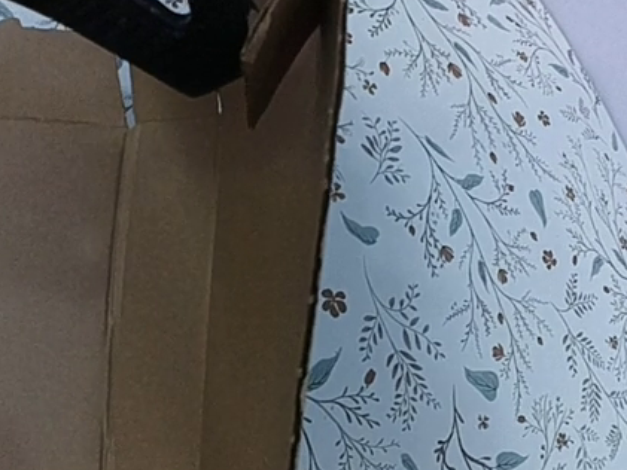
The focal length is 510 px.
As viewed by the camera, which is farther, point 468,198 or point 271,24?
point 468,198

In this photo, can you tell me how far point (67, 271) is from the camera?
214mm

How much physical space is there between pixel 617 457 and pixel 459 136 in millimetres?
306

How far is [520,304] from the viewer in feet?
1.149

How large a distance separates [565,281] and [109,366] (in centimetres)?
34.4

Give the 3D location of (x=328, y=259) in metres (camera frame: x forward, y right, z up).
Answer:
(0.295, 0.009, -0.014)

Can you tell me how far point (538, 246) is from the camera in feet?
1.238

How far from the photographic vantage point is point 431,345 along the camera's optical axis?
306 millimetres

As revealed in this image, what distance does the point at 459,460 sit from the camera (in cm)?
29.1

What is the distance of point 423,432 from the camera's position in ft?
0.941

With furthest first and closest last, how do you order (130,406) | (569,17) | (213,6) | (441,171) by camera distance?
1. (569,17)
2. (441,171)
3. (130,406)
4. (213,6)

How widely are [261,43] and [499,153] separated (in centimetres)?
33.9

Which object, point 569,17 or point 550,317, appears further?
point 569,17

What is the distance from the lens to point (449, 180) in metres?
0.355

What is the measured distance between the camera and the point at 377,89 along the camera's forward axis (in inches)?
13.92

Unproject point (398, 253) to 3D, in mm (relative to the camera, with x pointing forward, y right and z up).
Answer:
(316, 53, -12)

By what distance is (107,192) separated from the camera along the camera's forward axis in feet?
0.742

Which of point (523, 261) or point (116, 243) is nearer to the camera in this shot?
point (116, 243)

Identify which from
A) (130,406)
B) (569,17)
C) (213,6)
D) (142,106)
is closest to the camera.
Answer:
(213,6)

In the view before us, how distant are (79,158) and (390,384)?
8.29 inches

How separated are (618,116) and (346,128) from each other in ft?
1.228

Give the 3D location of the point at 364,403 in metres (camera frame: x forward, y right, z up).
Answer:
(0.276, 0.029, -0.095)

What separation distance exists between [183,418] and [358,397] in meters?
0.106
